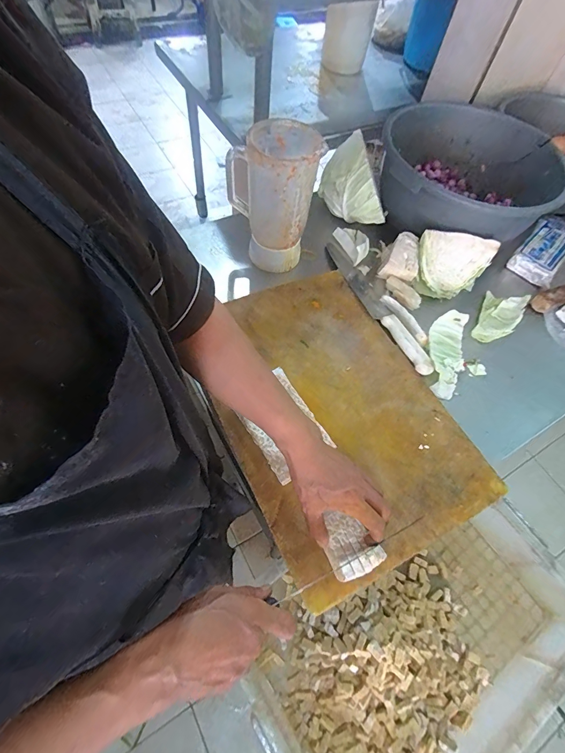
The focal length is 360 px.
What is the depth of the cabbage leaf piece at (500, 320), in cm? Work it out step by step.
Edge pixels: (471, 336), (531, 295)
Actual size: about 13.9 cm
Apparent size = sqrt((531 - 471)^2 + (336 - 295)^2) = 73 px
Distance from the camera = focal length * actual size / apparent size = 360 * 13.9 / 73 = 68.5 cm
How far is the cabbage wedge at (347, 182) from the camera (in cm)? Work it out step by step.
Edge pixels: (354, 131), (378, 225)
Actual size: about 20.7 cm
Apparent size = sqrt((378 - 354)^2 + (225 - 131)^2) = 97 px
Distance from the camera = focal length * actual size / apparent size = 360 * 20.7 / 97 = 76.8 cm
